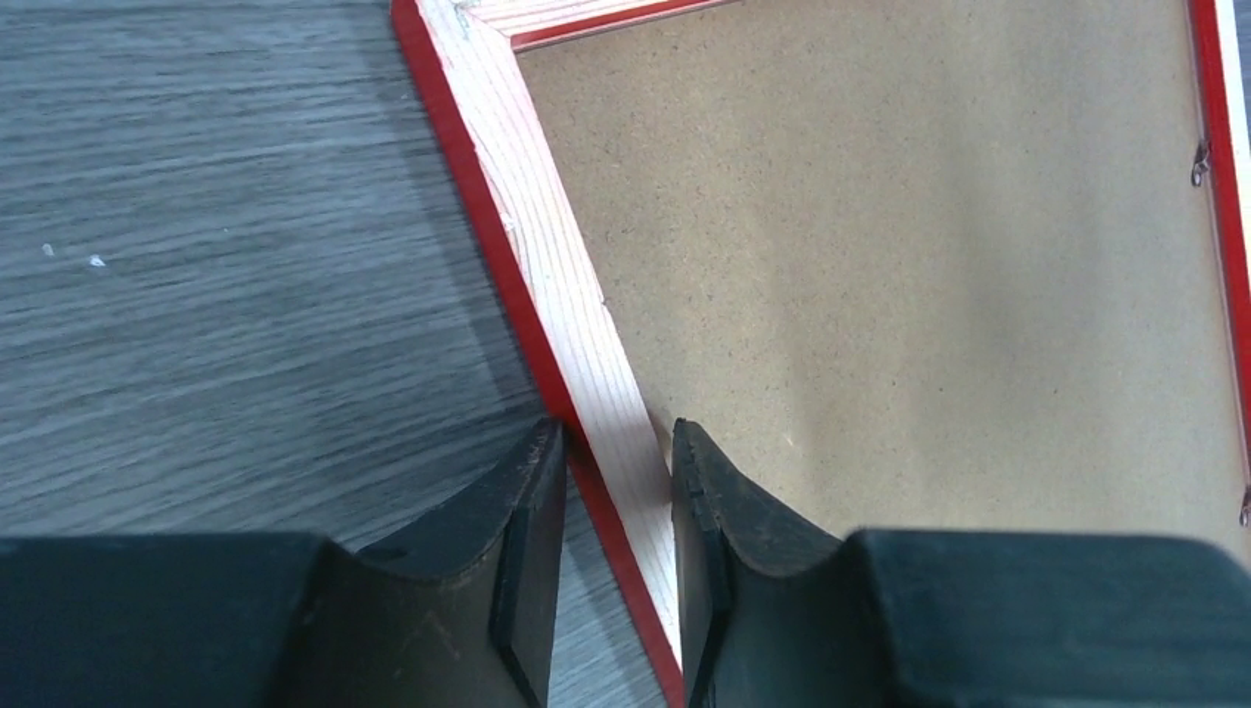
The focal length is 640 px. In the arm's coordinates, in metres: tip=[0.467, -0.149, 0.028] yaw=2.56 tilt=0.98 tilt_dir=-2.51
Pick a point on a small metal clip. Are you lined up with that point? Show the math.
Small metal clip: pixel (1201, 168)
Where the gripper would land if lowered straight down: (614, 434)
Error right in the picture ~ 0.271 m
Error up in the picture ~ 0.099 m
Picture right, in the arm's axes = (cos(yaw), sin(yaw)) = (cos(2.56), sin(2.56)) = (-0.836, 0.549)
Picture up, in the arm's axes = (-sin(yaw), cos(yaw)) = (-0.549, -0.836)
Move = error right * picture right + error up * picture up = 0.271 * (-0.836, 0.549) + 0.099 * (-0.549, -0.836) = (-0.281, 0.066) m
Goal = tip + move = (0.467, -0.149) + (-0.281, 0.066) = (0.186, -0.083) m
Length of the move = sqrt((-0.281)**2 + 0.066**2) = 0.289 m
Lined up (within 0.02 m)? 0.289 >= 0.02, so no
